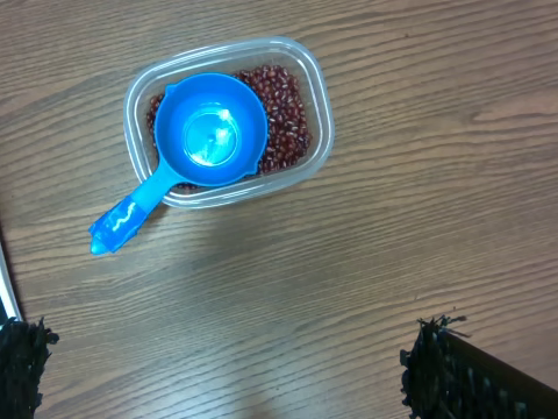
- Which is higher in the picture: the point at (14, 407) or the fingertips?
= The fingertips.
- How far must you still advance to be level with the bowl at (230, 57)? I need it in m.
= 0.250
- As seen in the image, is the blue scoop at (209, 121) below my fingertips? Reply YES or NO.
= NO.
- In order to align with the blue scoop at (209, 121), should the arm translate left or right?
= left
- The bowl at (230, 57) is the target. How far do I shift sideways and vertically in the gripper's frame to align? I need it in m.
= left: 0.002; up: 0.055
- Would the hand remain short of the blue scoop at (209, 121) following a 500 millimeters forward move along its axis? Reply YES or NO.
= NO.
